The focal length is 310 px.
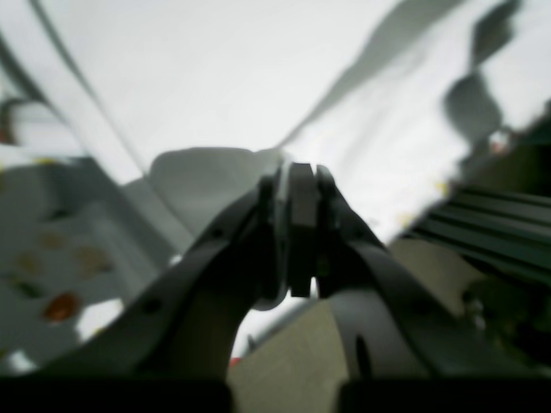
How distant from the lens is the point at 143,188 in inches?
5.81

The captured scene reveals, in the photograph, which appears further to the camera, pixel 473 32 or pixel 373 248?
pixel 473 32

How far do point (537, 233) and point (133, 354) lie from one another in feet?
1.173

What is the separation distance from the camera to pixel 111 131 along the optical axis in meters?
0.137

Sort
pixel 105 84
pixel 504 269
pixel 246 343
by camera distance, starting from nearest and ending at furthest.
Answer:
1. pixel 105 84
2. pixel 246 343
3. pixel 504 269

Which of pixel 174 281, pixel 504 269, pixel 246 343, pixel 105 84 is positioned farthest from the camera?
pixel 504 269

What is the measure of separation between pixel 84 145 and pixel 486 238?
0.372m

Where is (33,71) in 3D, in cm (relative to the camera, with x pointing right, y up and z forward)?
(-9.0, 5.0, 12.1)

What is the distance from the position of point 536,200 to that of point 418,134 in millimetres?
203

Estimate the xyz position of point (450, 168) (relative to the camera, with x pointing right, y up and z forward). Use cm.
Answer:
(14.5, 3.1, 24.8)

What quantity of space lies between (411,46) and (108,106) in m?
0.184

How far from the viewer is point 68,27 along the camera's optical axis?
12.3cm

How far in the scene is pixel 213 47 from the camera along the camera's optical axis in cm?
14.7

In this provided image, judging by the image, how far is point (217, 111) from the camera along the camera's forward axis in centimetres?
15.5

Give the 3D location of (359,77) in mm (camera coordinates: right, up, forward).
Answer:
(51, 79, 187)

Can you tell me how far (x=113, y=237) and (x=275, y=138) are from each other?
9.3 cm

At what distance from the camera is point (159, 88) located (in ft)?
0.465

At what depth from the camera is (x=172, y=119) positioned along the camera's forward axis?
14.7cm

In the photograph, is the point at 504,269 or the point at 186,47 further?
the point at 504,269

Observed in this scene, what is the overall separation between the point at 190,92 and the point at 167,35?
0.024m

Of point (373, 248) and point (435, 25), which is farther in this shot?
point (435, 25)

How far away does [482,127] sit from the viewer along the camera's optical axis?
25.4 cm

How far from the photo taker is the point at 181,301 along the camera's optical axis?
0.064 metres
